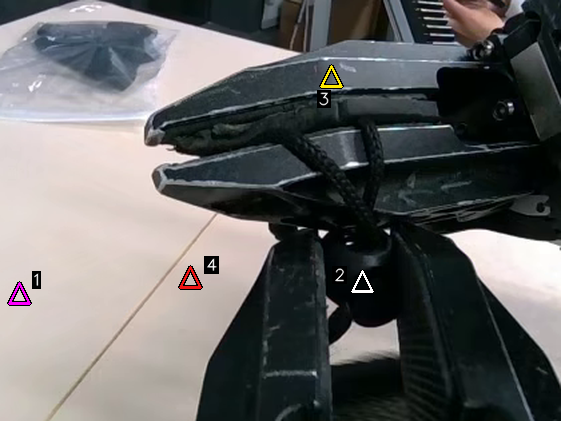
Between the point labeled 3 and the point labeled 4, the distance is 26 centimetres.
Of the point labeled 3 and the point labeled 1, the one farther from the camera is the point labeled 1.
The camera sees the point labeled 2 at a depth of 9 centimetres.
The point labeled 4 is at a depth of 33 centimetres.
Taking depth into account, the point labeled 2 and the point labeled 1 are 28 centimetres apart.
